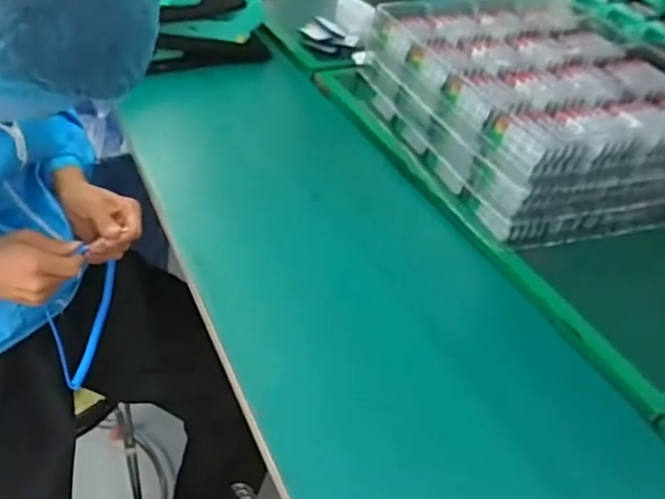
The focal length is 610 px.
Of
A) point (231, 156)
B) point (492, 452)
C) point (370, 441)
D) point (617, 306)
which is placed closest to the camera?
point (492, 452)

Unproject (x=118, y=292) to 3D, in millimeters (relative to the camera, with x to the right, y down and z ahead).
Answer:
(-286, 57, 771)

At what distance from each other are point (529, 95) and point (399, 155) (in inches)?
5.63

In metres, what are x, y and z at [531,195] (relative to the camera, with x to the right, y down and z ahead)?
(0.172, -0.045, 0.585)

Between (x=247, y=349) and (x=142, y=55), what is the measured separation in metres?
0.32

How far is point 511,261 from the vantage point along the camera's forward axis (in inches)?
23.46

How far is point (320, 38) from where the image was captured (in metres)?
0.88

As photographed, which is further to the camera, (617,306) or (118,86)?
(617,306)

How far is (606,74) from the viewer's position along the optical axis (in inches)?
26.75

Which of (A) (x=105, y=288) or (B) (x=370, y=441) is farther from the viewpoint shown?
(A) (x=105, y=288)

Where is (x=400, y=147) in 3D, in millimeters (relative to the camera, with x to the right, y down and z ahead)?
(71, -114, 724)

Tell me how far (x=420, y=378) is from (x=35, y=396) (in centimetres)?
44.9

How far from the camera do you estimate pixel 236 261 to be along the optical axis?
642 mm

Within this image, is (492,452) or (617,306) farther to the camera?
(617,306)

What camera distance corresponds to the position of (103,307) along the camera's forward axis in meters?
0.75

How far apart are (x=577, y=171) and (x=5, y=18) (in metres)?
0.47

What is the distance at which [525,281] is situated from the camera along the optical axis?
574mm

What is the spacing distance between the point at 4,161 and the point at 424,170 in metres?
0.44

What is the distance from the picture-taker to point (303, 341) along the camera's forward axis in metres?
0.60

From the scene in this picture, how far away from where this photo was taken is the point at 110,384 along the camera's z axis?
2.486ft

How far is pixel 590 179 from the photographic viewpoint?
59.5 centimetres

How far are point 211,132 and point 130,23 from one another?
35.6cm

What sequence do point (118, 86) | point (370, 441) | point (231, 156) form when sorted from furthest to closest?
point (231, 156) → point (370, 441) → point (118, 86)
